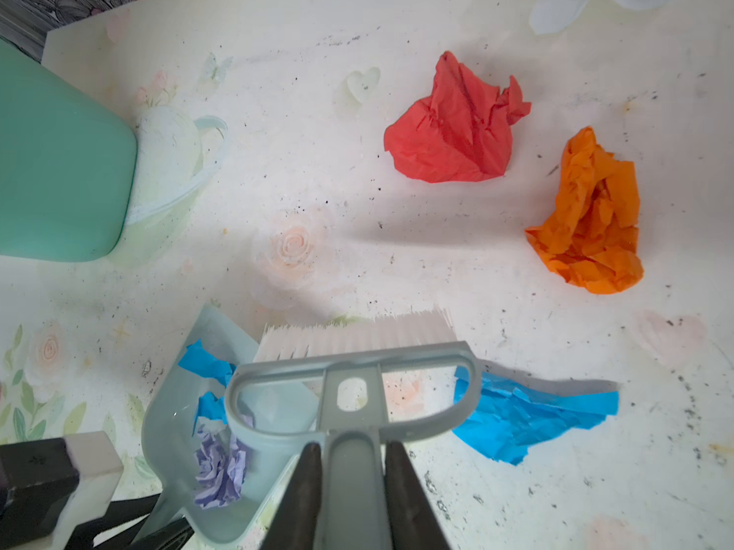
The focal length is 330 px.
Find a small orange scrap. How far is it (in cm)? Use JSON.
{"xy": [584, 242], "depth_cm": 21.0}
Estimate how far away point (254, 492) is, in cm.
24.0
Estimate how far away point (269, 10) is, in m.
0.368
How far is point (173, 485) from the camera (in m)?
0.240
